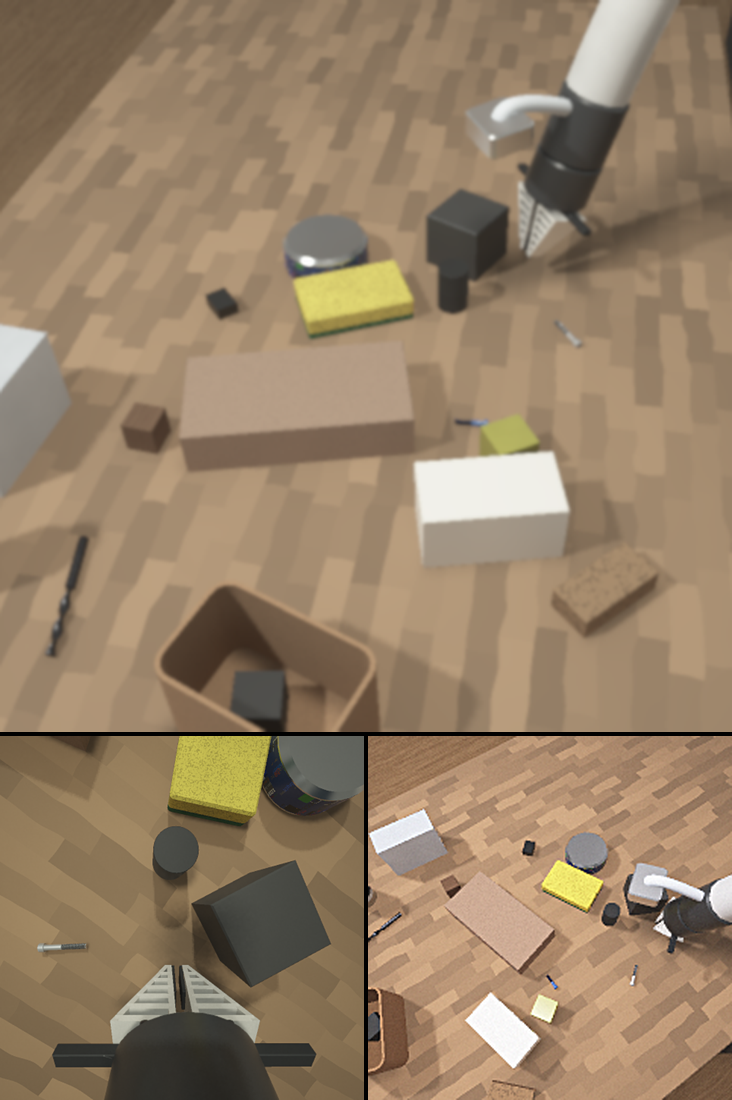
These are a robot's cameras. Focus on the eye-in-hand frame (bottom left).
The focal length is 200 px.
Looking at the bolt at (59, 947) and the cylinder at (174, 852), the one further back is the bolt.
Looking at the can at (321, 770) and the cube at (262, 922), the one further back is the can.
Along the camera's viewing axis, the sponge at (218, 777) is 14.9 centimetres out.
